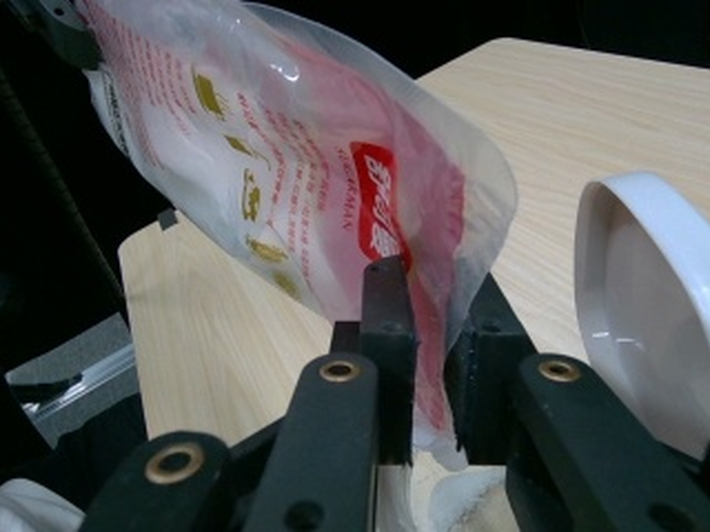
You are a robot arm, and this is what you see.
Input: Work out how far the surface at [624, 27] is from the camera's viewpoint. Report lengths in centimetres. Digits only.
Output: 133
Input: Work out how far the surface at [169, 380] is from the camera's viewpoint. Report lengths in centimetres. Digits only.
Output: 39
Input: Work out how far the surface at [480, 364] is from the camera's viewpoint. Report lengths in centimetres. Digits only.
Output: 8
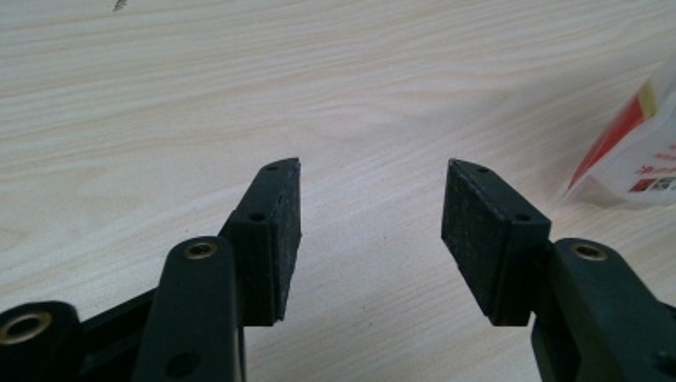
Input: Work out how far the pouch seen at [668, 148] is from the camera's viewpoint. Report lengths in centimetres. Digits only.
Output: 13
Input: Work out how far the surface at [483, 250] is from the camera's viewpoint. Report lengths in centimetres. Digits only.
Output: 9
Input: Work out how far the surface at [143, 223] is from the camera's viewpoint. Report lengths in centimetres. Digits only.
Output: 15
